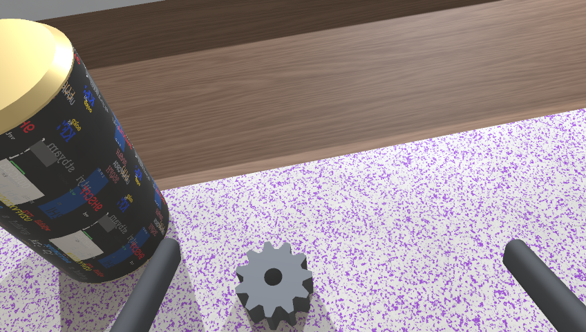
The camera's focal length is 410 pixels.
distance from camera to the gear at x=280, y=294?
Roughly 18.9 centimetres from the viewpoint.

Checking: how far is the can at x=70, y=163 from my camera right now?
That's 15.2 centimetres.

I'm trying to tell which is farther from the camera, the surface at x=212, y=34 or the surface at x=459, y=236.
The surface at x=212, y=34, by depth.

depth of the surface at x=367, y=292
The depth is 20.9 centimetres.

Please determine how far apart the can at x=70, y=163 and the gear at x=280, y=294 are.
Close to 10.5 centimetres.

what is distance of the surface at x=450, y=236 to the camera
It's 22.4 centimetres away.

